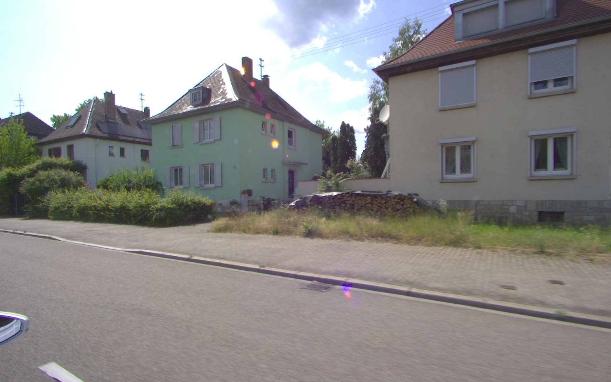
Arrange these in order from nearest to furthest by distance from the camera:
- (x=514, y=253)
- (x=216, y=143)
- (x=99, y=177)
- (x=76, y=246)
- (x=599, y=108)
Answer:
(x=514, y=253) → (x=76, y=246) → (x=599, y=108) → (x=216, y=143) → (x=99, y=177)

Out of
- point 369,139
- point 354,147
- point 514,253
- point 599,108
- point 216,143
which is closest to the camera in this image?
point 514,253

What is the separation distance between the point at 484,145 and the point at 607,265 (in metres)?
7.46

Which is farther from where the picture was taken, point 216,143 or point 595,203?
point 216,143

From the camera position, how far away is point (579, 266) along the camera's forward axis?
20.7 ft

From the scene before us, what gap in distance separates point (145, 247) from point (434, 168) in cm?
1176

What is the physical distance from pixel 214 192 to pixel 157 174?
6308mm

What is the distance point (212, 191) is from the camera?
834 inches

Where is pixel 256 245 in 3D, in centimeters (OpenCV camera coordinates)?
(-143, 137, 907)

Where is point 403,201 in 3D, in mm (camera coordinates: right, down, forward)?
(3728, 182, 11951)

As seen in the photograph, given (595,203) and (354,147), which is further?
(354,147)

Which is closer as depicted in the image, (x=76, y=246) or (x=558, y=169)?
(x=76, y=246)

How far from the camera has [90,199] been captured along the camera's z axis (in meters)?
18.2

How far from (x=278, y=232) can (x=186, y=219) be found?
7.00 metres

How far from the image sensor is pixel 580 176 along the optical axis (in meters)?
11.3

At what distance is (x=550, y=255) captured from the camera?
721cm

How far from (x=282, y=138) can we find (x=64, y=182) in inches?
653

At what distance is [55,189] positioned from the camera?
2218 centimetres

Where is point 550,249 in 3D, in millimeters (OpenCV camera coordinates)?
(5968, 1232, 7621)

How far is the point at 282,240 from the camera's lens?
1003 cm

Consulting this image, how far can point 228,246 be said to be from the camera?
9.21 m

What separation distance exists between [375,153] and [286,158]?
8.33m

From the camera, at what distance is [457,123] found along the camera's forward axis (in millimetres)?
13343
